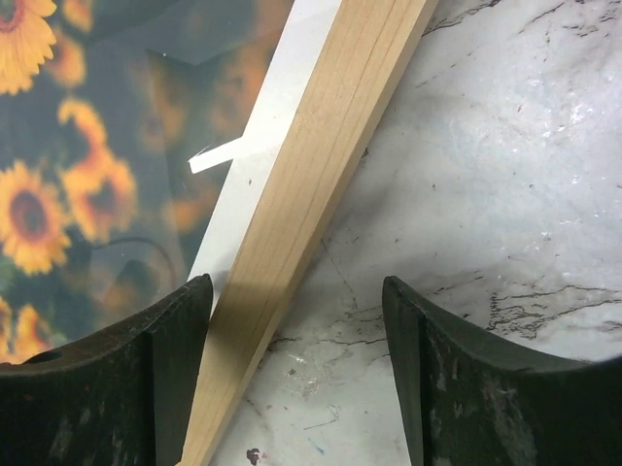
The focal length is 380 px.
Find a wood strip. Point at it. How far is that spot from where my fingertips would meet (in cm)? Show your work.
Where the fingertips would meet: pixel (299, 285), depth: about 14.9 cm
Wood strip: pixel (374, 34), depth: about 12.0 cm
Ahead = object depth - fingertip depth = 12.0 - 14.9 = -2.9 cm
Right of the fingertips: about 2.5 cm
Down from the fingertips: about -8.3 cm
Straight-line distance = sqrt(ahead^2 + right^2 + down^2) = sqrt((-2.9)^2 + 2.5^2 + (-8.3)^2) = 9.1 cm
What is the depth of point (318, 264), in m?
0.162
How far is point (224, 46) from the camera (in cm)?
14.0
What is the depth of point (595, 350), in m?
0.129
